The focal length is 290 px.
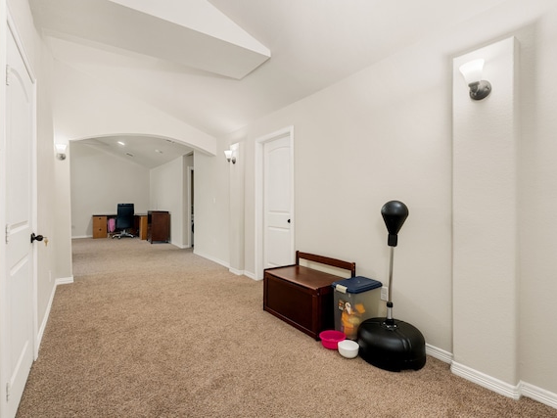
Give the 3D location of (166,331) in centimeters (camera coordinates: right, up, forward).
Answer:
(-102, -112, 266)

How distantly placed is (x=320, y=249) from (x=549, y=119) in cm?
209

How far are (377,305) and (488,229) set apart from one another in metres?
1.12

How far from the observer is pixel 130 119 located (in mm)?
4981

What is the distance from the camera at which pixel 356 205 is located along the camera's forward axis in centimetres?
280

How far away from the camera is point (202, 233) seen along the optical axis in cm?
655

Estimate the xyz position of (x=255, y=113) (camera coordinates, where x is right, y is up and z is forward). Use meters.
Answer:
(-0.32, 1.35, 4.12)

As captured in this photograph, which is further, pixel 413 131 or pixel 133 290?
pixel 133 290

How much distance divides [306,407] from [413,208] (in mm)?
1606

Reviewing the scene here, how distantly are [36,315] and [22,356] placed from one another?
544 millimetres

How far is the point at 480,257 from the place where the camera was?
6.23ft

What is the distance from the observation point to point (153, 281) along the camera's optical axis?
14.4 ft

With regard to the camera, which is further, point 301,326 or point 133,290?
point 133,290

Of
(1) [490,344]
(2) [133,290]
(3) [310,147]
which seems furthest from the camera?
(2) [133,290]

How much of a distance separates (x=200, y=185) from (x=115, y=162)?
5508 mm

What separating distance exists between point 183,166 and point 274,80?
5.06 m

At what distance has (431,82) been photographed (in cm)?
223

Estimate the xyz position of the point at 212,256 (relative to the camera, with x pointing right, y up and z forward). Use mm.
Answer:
(-1367, -993, 6052)

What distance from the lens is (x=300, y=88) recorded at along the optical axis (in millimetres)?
3275

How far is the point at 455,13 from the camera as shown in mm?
1998

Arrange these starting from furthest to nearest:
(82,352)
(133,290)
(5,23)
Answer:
(133,290), (82,352), (5,23)

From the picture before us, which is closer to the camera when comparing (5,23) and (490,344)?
(5,23)

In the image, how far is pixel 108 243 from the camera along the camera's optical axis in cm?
843
